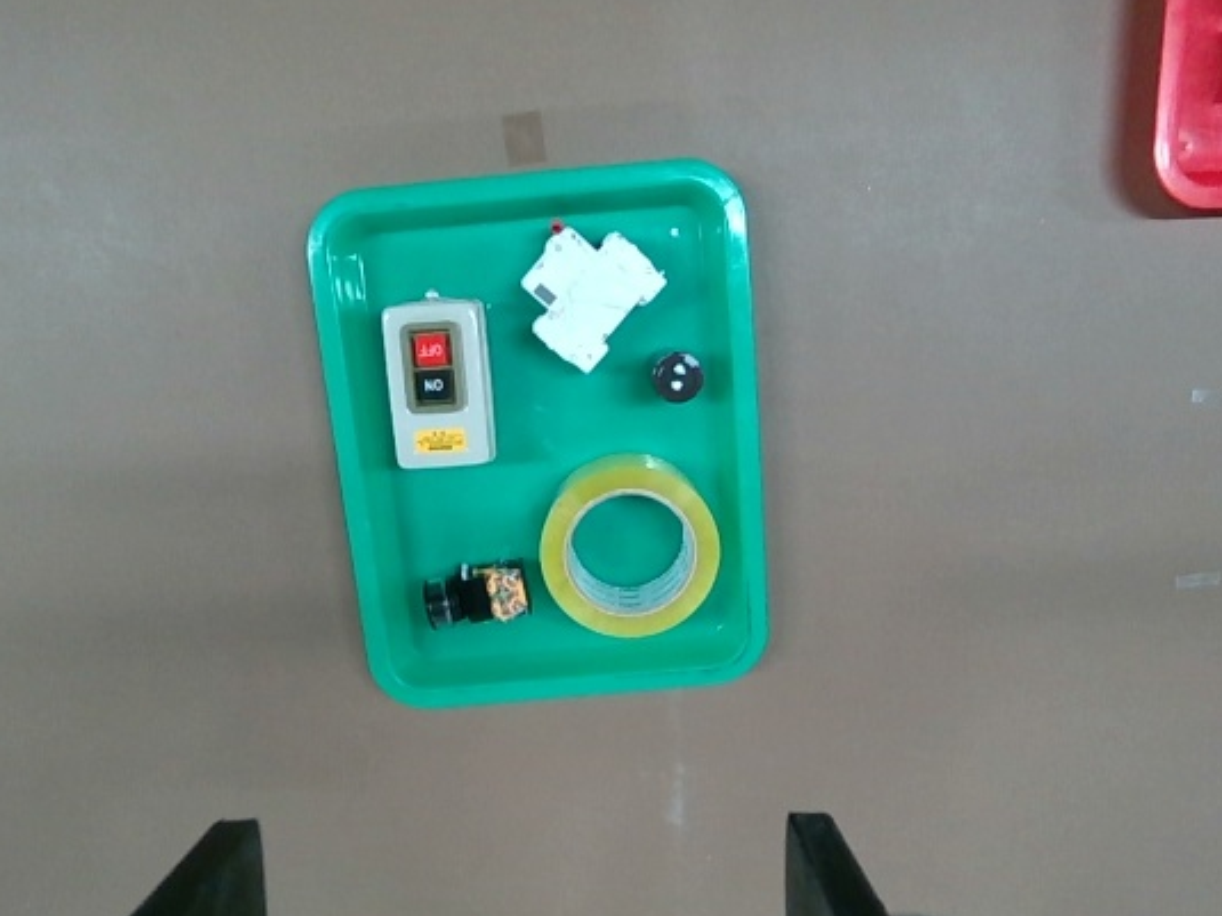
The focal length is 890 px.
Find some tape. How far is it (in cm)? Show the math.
Location: (647, 608)
Edge pixels: (630, 455), (630, 636)
Apparent size = 636 - 455 = 181 px
Actual size: about 11.4 cm
Distance = focal length * actual size / apparent size = 890 * 11.4 / 181 = 56.1 cm
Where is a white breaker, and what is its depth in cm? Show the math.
Location: (585, 284)
Edge pixels: (541, 337), (625, 241)
Apparent size = sqrt((625 - 541)^2 + (337 - 241)^2) = 128 px
Actual size: about 7.5 cm
Distance = focal length * actual size / apparent size = 890 * 7.5 / 128 = 52.1 cm
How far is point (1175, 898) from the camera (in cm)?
66.0
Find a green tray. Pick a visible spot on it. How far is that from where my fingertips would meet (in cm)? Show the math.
Where the fingertips would meet: pixel (529, 833), depth: about 16.4 cm
Green tray: pixel (464, 238), depth: about 55.2 cm
Forward = object depth - fingertip depth = 55.2 - 16.4 = 38.8 cm
Right of the fingertips: about -6.5 cm
Down from the fingertips: about -22.5 cm
Distance = sqrt(forward^2 + right^2 + down^2) = sqrt(38.8^2 + (-6.5)^2 + (-22.5)^2) = 45.3 cm
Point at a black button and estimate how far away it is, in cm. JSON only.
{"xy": [432, 384], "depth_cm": 52.1}
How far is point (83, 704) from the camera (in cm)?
62.3
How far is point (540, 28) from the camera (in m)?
0.528
